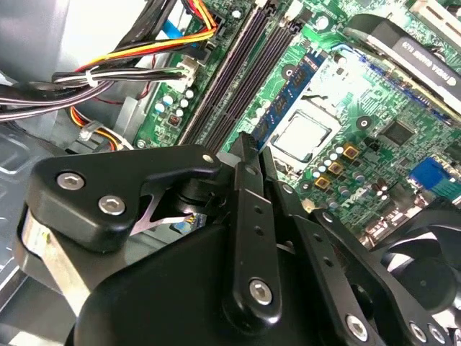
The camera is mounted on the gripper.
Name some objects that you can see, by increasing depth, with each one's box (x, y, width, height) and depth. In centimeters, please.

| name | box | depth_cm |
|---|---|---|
| black RAM slot | [179, 1, 96, 143] | 19.0 |
| black RAM slot | [203, 26, 95, 126] | 19.9 |
| green computer motherboard | [136, 0, 325, 240] | 23.1 |
| multicolored power cable | [71, 0, 146, 151] | 23.8 |

